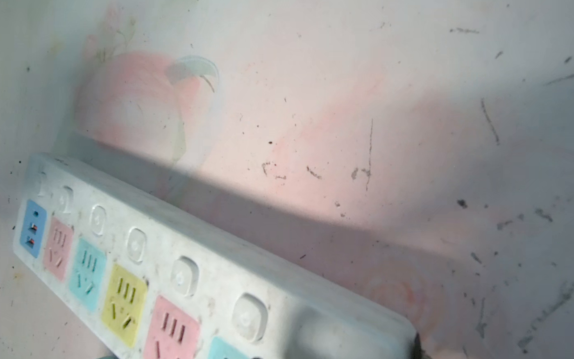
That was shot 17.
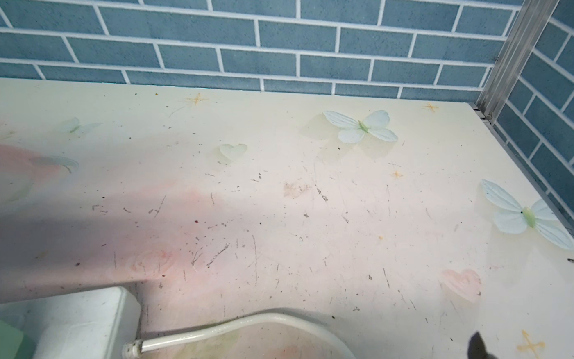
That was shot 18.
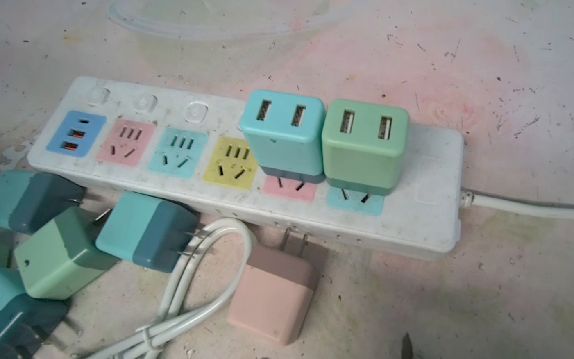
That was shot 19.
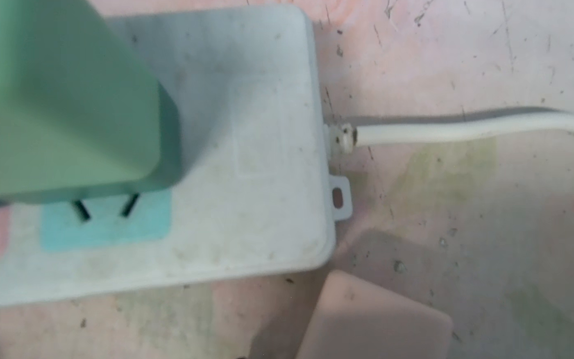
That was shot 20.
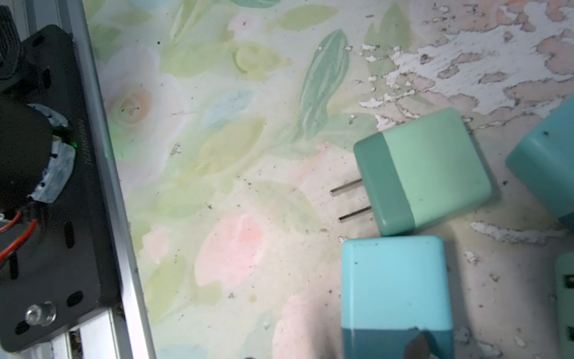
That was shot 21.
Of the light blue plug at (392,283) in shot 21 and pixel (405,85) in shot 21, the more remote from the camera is pixel (405,85) in shot 21.
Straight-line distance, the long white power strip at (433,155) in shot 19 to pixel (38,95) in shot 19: 14 in.
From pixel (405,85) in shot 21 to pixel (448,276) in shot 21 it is 4 in.
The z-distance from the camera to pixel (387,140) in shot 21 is 4 in.
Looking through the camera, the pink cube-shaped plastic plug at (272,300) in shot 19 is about 6 in away.
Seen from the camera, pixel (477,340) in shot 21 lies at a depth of 4 in.
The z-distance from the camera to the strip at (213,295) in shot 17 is 5 in.
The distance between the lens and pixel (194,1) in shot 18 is 18 in.
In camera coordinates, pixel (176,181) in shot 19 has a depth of 8 in.
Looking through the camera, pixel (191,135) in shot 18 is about 16 in away.
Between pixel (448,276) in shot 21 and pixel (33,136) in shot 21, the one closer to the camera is pixel (448,276) in shot 21.
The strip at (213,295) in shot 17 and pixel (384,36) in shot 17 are 5 in apart.
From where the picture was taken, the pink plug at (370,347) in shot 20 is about 3 in away.
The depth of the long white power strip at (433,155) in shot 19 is 6 in.
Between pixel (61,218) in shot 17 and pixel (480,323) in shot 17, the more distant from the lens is pixel (61,218) in shot 17.
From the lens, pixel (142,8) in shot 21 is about 9 in away.
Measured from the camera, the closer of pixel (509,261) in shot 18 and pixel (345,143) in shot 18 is pixel (509,261) in shot 18.
